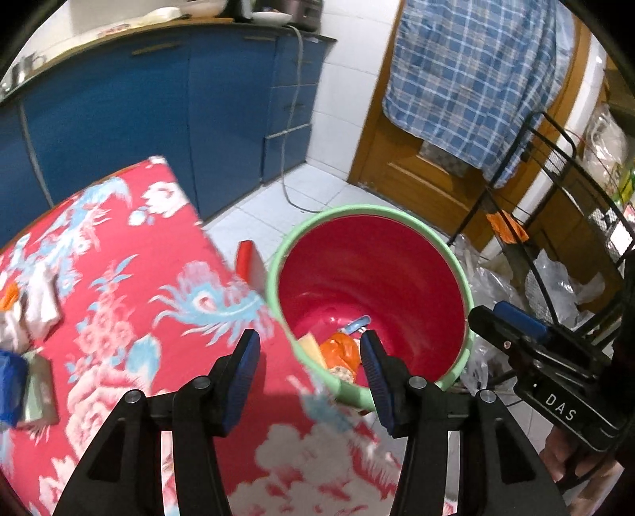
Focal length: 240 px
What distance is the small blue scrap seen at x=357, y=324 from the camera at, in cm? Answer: Around 46.3 centimetres.
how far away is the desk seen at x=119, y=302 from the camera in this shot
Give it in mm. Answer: The depth is 153 millimetres.
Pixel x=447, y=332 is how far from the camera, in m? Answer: 0.275 metres, roughly.
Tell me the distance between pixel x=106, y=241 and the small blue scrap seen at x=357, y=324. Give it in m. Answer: That's roughly 0.430 metres.
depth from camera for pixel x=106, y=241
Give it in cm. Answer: About 18.4 centimetres from the camera.
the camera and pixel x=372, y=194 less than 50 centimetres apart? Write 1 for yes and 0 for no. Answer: 0
